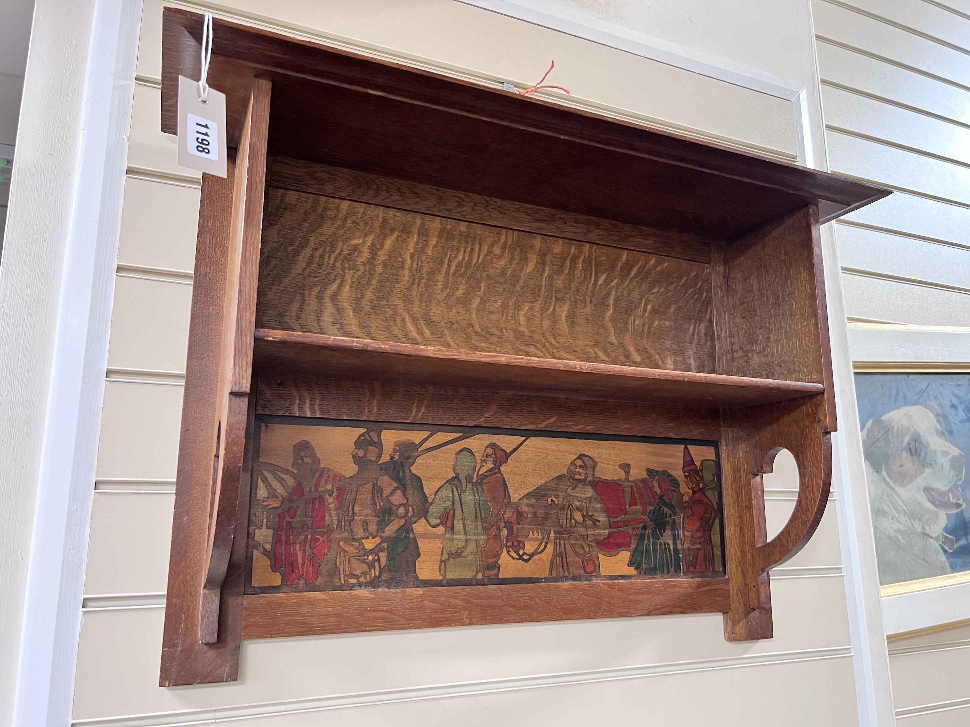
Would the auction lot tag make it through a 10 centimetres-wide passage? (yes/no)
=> yes
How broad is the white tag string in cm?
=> around 0.8 centimetres
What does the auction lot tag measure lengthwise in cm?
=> around 8.2 centimetres
